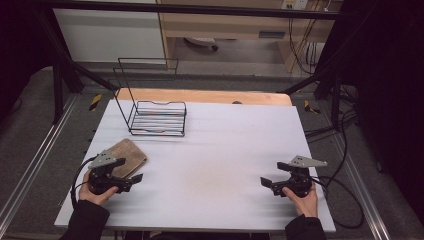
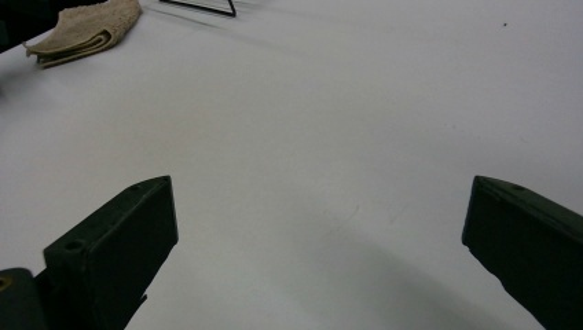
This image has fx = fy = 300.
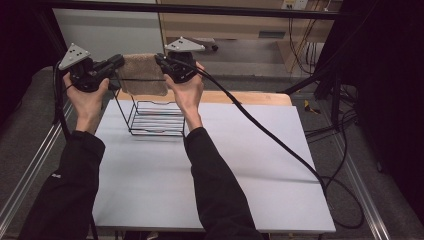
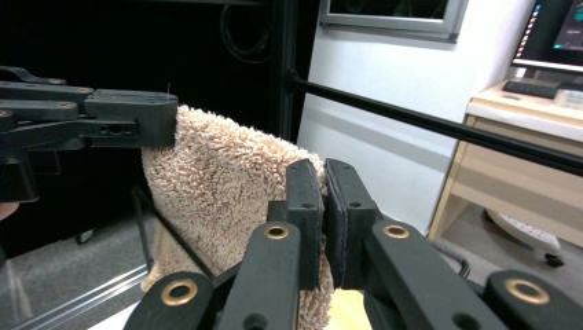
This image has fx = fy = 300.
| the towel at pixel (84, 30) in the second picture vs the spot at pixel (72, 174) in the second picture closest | the spot at pixel (72, 174) in the second picture |
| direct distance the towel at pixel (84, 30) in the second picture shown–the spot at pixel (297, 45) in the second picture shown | 32.3 cm |
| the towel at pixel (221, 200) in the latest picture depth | 16.5 cm |
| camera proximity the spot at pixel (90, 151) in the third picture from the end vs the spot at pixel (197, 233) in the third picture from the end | the spot at pixel (197, 233) in the third picture from the end |
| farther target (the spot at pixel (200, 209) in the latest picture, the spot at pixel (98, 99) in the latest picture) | the spot at pixel (200, 209) in the latest picture |
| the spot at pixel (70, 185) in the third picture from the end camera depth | 22.8 cm |
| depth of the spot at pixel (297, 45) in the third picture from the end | 28.2 cm |
